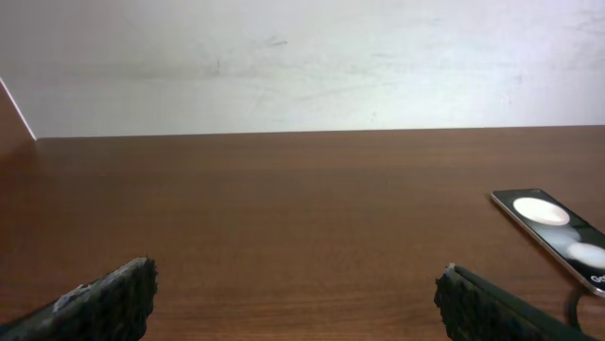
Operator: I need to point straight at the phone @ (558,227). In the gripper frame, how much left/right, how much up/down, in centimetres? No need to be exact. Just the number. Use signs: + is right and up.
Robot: [29, -14]
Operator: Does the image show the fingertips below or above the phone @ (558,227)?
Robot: below
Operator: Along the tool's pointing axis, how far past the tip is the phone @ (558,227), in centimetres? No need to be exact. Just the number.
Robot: 21
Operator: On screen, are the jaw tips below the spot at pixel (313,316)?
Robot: no
